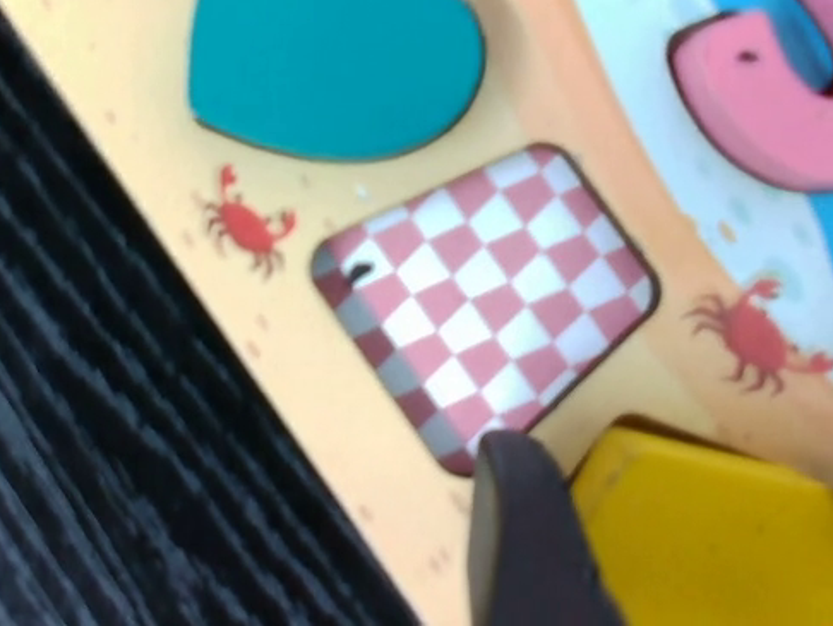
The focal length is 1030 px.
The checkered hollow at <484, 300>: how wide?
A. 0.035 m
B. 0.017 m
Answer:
A
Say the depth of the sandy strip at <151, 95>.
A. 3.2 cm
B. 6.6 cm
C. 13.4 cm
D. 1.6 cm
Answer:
C
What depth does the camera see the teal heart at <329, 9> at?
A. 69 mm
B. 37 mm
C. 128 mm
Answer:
C
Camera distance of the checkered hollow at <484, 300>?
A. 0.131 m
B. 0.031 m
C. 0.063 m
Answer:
A
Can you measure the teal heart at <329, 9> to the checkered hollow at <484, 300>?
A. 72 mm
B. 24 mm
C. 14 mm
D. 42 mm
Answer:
D
